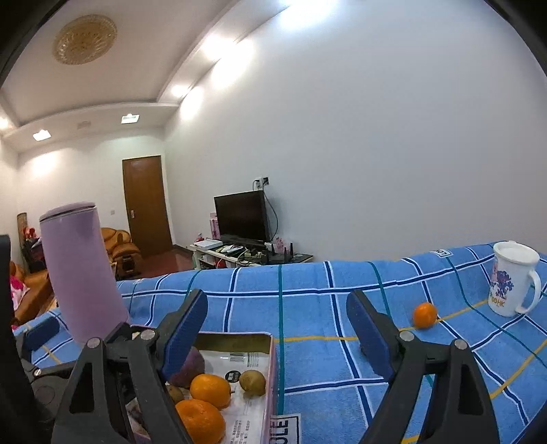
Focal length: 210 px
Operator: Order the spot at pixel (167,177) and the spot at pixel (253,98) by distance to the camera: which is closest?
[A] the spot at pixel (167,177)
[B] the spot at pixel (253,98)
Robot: B
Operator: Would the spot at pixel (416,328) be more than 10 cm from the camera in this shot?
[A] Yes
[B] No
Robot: A
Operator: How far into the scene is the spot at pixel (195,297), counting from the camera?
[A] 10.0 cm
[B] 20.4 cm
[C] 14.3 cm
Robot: A
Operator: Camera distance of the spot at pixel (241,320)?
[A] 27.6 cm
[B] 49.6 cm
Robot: A
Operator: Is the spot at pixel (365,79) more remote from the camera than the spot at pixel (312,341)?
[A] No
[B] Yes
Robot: B
